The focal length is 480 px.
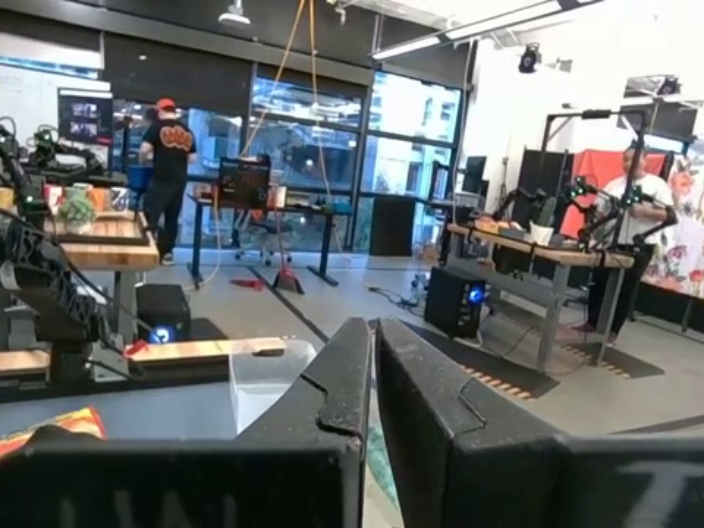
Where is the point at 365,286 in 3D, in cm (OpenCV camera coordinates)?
(12.4, 21.1, 450.7)

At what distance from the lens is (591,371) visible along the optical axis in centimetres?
319.7

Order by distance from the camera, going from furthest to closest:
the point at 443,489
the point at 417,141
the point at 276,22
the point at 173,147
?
the point at 417,141 > the point at 276,22 > the point at 173,147 > the point at 443,489

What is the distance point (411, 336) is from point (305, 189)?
4.859m

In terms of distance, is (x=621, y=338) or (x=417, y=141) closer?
(x=621, y=338)

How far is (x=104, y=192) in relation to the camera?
6.612ft

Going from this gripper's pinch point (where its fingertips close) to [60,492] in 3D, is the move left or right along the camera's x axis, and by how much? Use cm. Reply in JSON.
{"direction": "left", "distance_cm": 2.9}

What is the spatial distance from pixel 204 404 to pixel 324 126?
4.386 metres

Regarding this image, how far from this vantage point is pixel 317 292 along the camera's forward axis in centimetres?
414.3

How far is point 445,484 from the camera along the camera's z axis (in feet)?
0.203

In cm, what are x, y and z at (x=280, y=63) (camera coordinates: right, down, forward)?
(-67.3, -188.2, 449.8)

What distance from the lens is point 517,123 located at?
503.4cm

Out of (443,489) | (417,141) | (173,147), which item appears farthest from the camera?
(417,141)

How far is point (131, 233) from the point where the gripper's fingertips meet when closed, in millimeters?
1909

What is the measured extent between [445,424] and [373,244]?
17.406ft

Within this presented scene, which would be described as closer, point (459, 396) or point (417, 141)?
point (459, 396)

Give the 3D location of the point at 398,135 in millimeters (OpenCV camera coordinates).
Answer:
(486, -1367, 5155)

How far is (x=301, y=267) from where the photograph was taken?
190.92 inches

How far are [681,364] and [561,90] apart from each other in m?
2.800

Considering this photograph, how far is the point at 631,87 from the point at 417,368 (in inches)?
220.42

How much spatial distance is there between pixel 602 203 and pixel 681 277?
5.082 ft

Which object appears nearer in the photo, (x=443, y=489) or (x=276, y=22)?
(x=443, y=489)

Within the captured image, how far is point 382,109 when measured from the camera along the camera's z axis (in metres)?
5.042

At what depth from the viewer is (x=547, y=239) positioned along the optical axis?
3158mm

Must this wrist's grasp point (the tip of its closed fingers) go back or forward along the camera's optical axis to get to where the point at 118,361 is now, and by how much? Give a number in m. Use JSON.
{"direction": "forward", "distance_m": 0.665}

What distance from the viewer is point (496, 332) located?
3.698 m

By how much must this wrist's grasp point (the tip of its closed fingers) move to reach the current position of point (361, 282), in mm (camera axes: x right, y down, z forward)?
(79, 158, 4557)
